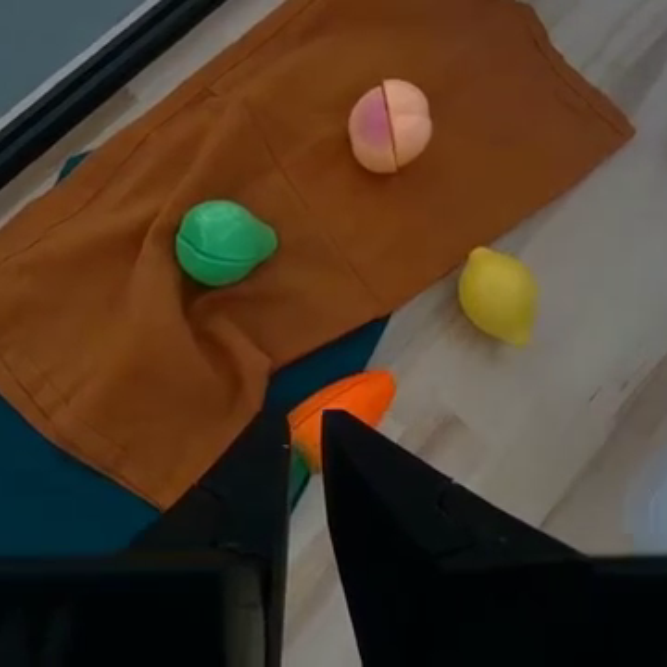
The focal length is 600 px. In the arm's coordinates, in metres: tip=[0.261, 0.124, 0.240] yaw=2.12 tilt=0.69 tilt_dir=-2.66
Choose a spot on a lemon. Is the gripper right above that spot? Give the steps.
Lemon: pixel (497, 286)
Where the gripper would land: (250, 515)
Error right in the picture ≈ 0.143 m
Error up in the picture ≈ 0.126 m
Picture right, in the arm's axes = (cos(yaw), sin(yaw)) = (cos(2.12), sin(2.12)) = (-0.522, 0.853)
Picture up, in the arm's axes = (-sin(yaw), cos(yaw)) = (-0.853, -0.522)
Move = error right × picture right + error up × picture up = 0.143 × (-0.522, 0.853) + 0.126 × (-0.853, -0.522) = (-0.182, 0.056) m
Target = tip + move = (0.261, 0.124) + (-0.182, 0.056) = (0.079, 0.180) m
Length of the move = √((-0.182)² + 0.056²) = 0.190 m
Lined up (within 0.02 m)? 0.190 ≥ 0.02, so no
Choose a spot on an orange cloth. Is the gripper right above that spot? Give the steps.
Orange cloth: pixel (126, 354)
Where the gripper would land: (250, 515)
Error right in the picture ≈ -0.072 m
Error up in the picture ≈ 0.086 m
Picture right, in the arm's axes = (cos(yaw), sin(yaw)) = (cos(2.12), sin(2.12)) = (-0.522, 0.853)
Picture up, in the arm's axes = (-sin(yaw), cos(yaw)) = (-0.853, -0.522)
Move = error right × picture right + error up × picture up = -0.072 × (-0.522, 0.853) + 0.086 × (-0.853, -0.522) = (-0.036, -0.106) m
Target = tip + move = (0.261, 0.124) + (-0.036, -0.106) = (0.225, 0.018) m
Length of the move = √((-0.036)² + (-0.106)²) = 0.112 m
Lined up (within 0.02 m)? 0.112 ≥ 0.02, so no
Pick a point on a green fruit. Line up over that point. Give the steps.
Green fruit: pixel (225, 241)
Where the gripper would land: (250, 515)
Error right in the picture ≈ -0.017 m
Error up in the picture ≈ 0.147 m
Picture right, in the arm's axes = (cos(yaw), sin(yaw)) = (cos(2.12), sin(2.12)) = (-0.522, 0.853)
Picture up, in the arm's axes = (-sin(yaw), cos(yaw)) = (-0.853, -0.522)
Move = error right × picture right + error up × picture up = -0.017 × (-0.522, 0.853) + 0.147 × (-0.853, -0.522) = (-0.117, -0.091) m
Target = tip + move = (0.261, 0.124) + (-0.117, -0.091) = (0.144, 0.033) m
Length of the move = √((-0.117)² + (-0.091)²) = 0.148 m
Lined up before moving (within 0.02 m)? 0.148 ≥ 0.02, so no
